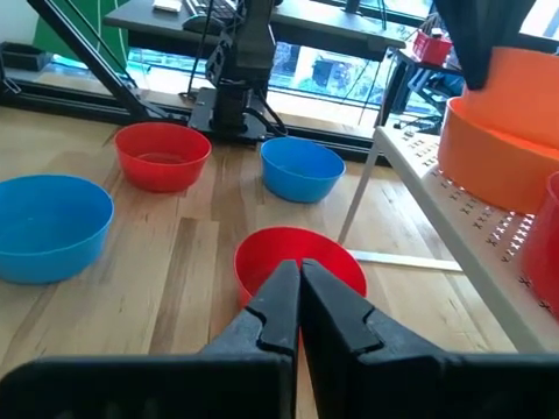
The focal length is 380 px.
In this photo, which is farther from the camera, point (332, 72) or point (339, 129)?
point (332, 72)

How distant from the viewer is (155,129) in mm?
512

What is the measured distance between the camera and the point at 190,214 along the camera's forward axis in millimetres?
441

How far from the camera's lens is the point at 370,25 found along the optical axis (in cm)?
116.4

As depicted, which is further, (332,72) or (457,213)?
(332,72)

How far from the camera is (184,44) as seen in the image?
995 millimetres

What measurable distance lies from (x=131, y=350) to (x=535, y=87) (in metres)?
0.33

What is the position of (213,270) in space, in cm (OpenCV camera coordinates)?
(-6.6, 6.1, 37.4)

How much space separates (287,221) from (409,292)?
0.16 metres

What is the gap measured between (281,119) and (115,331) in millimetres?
527

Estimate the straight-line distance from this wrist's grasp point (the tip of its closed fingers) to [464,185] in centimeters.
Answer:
20.4

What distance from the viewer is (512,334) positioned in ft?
0.58

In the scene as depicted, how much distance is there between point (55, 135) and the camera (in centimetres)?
52.4

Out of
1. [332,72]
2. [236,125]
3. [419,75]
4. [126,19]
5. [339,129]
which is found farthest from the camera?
[332,72]

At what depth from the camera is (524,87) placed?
0.798 feet

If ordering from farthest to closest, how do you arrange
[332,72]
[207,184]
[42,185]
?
[332,72], [207,184], [42,185]

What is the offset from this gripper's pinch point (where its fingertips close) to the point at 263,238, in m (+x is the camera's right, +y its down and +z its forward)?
(-0.022, 0.009, 0.259)

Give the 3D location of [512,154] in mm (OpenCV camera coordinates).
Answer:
(143, -34, 236)

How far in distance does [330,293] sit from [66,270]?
0.30m

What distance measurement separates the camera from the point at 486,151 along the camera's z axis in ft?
0.81

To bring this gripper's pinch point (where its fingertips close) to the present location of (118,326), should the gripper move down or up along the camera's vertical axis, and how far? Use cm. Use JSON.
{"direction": "down", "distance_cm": 7.5}

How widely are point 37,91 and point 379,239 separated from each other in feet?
1.90

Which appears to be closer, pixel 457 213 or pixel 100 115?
pixel 457 213

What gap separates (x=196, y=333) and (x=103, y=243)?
4.86 inches

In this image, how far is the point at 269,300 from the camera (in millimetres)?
77

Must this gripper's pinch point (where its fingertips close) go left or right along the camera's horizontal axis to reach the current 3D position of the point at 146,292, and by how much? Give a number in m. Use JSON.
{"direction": "left", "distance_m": 0.125}

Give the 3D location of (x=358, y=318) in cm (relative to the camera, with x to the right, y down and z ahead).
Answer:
(1.5, 2.0, 7.1)
